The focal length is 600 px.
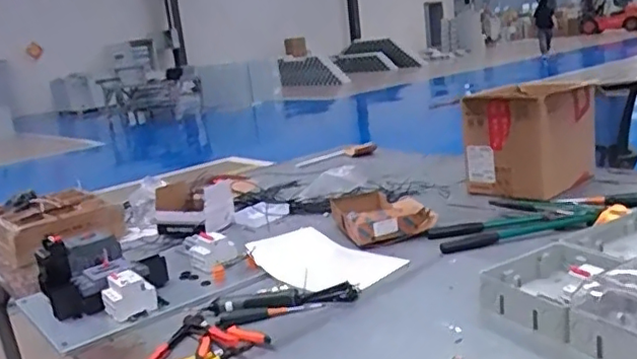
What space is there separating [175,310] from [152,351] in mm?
125

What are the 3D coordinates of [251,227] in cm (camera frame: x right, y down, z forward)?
(-17.1, 12.2, 151.4)

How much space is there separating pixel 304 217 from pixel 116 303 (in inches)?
24.61

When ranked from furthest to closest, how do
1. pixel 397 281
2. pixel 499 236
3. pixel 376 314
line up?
pixel 499 236, pixel 397 281, pixel 376 314

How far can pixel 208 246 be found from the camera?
125.0cm

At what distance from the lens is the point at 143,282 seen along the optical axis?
107.4cm

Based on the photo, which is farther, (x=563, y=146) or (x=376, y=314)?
(x=563, y=146)

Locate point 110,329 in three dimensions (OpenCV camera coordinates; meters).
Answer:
(-0.366, 0.263, 1.047)

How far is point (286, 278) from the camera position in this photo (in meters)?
1.199

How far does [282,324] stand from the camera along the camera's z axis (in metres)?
1.024

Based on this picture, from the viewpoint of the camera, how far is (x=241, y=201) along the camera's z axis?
1731 mm

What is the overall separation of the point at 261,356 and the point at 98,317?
0.345 m

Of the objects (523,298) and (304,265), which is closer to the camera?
(523,298)

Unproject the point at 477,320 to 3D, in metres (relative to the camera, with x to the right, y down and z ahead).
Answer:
(0.256, 0.228, 0.960)

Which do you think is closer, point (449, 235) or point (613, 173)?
point (449, 235)

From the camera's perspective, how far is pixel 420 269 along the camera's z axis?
1178 mm

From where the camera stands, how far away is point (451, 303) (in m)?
1.019

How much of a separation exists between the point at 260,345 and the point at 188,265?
0.364 meters

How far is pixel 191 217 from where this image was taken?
58.08 inches

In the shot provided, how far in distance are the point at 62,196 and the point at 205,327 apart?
2.795ft

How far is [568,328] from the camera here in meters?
0.851

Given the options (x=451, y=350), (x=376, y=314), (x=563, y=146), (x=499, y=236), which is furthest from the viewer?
(x=563, y=146)

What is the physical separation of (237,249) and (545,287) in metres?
0.596
